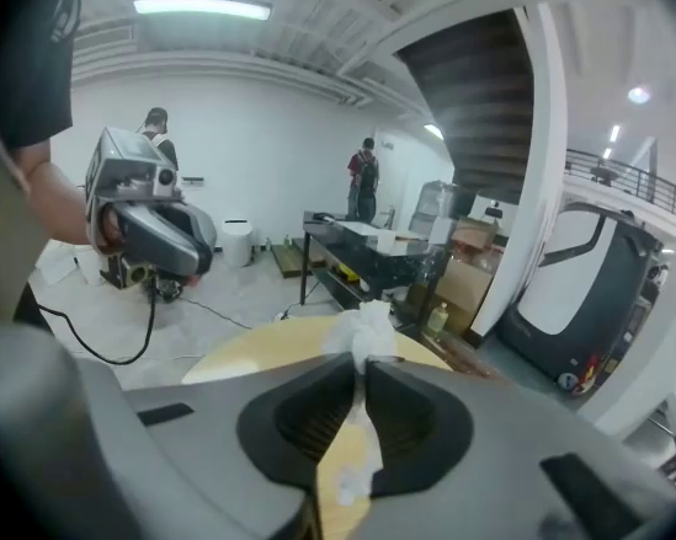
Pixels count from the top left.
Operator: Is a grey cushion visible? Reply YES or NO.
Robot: NO
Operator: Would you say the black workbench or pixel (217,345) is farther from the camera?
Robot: Pixel (217,345)
